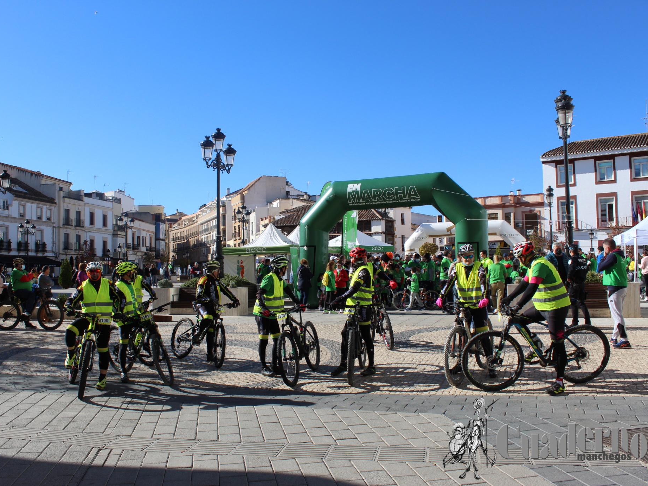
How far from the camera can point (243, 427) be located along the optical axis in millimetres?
4903

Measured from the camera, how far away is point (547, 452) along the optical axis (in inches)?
164

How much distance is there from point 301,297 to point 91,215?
172ft

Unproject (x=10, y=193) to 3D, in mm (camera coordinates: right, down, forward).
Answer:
(-29290, -4647, 48724)

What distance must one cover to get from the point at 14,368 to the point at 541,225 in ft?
178

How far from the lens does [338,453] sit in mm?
4208

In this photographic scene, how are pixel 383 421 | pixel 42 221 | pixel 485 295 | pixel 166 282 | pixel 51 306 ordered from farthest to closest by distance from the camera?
pixel 42 221 → pixel 166 282 → pixel 51 306 → pixel 485 295 → pixel 383 421

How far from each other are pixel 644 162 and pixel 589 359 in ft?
143

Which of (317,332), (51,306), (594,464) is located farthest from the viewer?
(51,306)

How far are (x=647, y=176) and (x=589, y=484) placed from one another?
152 feet

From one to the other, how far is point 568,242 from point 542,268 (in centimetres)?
644

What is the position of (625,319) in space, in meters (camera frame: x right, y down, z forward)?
(6.97, 1.76, 12.44)

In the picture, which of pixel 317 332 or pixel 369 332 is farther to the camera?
pixel 317 332

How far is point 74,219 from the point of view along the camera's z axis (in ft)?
190

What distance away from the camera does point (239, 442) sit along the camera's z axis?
449 cm

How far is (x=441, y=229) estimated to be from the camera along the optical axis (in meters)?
28.2

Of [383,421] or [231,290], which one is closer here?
[383,421]

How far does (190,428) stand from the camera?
4.91m

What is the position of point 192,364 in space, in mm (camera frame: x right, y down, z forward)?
(-2052, 1884, 8182)

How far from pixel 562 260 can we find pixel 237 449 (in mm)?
8387

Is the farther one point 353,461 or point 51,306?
point 51,306

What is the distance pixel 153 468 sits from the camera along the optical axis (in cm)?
393

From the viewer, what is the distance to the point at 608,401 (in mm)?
5645
